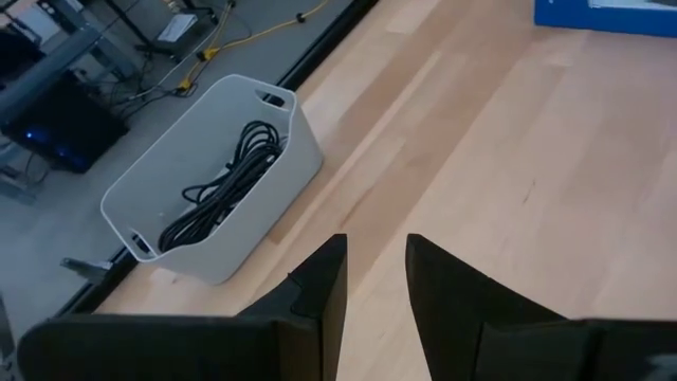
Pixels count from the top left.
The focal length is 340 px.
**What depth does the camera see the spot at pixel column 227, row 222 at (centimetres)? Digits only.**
29.9

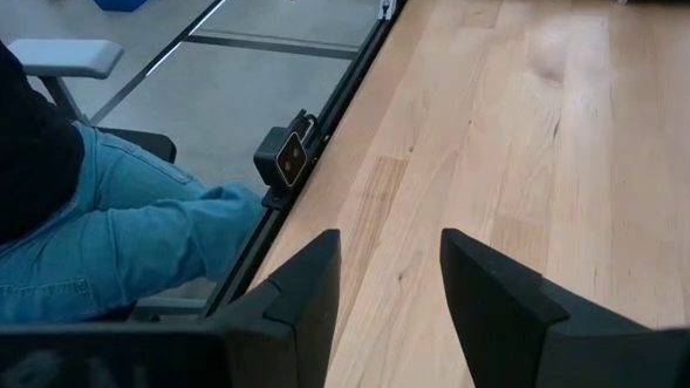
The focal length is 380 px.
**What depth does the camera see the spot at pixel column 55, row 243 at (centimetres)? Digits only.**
55.6

